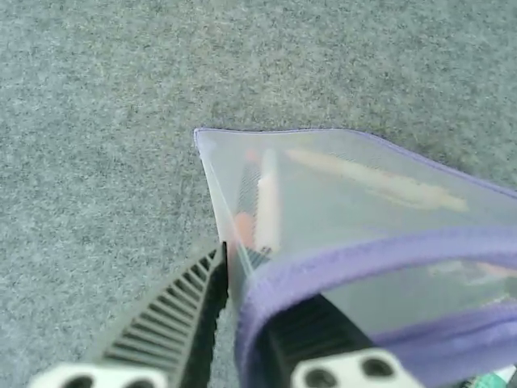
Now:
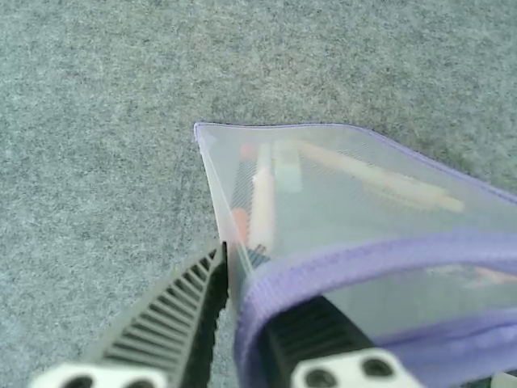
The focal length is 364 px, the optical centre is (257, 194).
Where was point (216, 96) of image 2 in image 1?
[215, 101]
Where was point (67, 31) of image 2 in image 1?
[68, 37]
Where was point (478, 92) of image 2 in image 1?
[476, 97]
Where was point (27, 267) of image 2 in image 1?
[27, 271]
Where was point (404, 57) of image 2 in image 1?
[402, 62]
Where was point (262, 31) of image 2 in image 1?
[262, 36]
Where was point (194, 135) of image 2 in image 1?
[194, 140]
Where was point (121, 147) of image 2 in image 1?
[122, 151]
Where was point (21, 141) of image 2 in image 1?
[22, 145]
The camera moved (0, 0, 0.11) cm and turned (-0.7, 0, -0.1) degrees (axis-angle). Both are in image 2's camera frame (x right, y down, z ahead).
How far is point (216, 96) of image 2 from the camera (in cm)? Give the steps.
Same point in image 1: (215, 101)
Lens distortion: small
Corrected for the turn = (215, 101) rotated by (0.7, 0, 0.1) degrees = (215, 96)
Disparity in x = 215 - 216 = -1 px, too small to triangulate
Depth by eye ≈ 29.8 cm
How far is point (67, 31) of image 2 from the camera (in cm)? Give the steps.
Same point in image 1: (68, 37)
Lens distortion: small
Corrected for the turn = (68, 37) rotated by (0.7, 0, 0.1) degrees = (67, 31)
Disparity in x = 67 - 67 = 0 px, too small to triangulate
Depth by eye ≈ 30.8 cm
